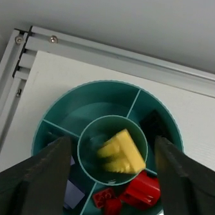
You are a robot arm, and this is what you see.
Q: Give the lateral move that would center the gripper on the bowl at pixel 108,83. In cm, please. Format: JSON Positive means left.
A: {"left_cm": 0.8}
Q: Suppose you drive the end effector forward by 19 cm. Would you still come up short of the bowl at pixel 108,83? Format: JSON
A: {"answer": false}
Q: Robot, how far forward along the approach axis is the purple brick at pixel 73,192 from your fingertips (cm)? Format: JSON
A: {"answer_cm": 2.2}
